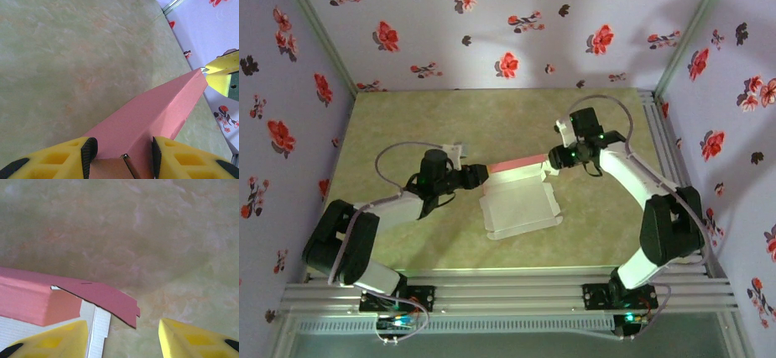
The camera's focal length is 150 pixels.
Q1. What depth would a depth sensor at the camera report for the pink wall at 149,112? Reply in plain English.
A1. It's about 130mm away.

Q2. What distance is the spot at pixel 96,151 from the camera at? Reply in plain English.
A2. 95mm from the camera.

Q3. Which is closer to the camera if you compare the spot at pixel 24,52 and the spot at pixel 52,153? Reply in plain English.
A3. The spot at pixel 52,153 is in front.

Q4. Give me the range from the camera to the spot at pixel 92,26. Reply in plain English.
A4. 296mm from the camera.

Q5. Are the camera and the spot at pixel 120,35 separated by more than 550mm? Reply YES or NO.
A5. NO

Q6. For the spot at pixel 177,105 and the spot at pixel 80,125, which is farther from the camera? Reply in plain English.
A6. The spot at pixel 80,125 sits farther back.

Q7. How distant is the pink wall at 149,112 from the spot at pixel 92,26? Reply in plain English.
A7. Just about 236mm.

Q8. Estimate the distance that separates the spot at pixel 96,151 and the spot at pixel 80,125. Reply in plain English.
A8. Just about 112mm.

